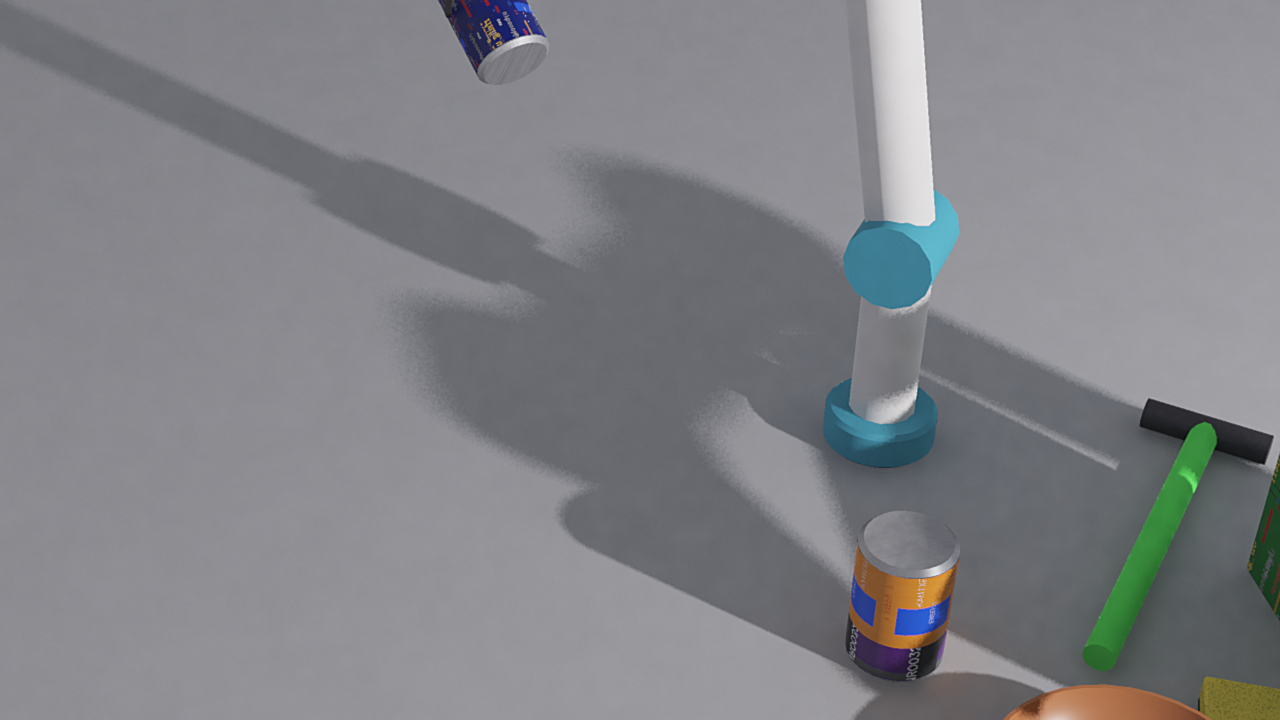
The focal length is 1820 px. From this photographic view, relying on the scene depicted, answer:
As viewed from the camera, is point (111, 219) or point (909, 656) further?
point (111, 219)

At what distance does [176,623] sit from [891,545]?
1.781 ft

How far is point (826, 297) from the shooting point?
1788 millimetres

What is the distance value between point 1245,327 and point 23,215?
1.231m

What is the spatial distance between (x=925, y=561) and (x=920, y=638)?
0.065m

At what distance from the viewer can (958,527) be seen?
1504 millimetres

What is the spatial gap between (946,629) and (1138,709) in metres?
0.147

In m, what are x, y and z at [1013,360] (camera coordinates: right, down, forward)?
(0.350, 0.000, 1.707)

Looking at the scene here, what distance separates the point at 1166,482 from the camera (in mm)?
1528

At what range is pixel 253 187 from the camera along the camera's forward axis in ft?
6.355

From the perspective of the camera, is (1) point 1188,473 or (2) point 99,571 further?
(1) point 1188,473

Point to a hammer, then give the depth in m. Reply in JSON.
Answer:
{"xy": [1166, 515], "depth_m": 1.484}

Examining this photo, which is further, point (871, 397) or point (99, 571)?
point (871, 397)

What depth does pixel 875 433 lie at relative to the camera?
5.083 ft

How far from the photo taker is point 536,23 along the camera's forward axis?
59.64 inches

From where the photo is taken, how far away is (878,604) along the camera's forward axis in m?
1.316

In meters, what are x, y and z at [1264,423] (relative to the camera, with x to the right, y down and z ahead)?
(0.560, 0.057, 1.635)

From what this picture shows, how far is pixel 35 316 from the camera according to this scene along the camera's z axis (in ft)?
5.660
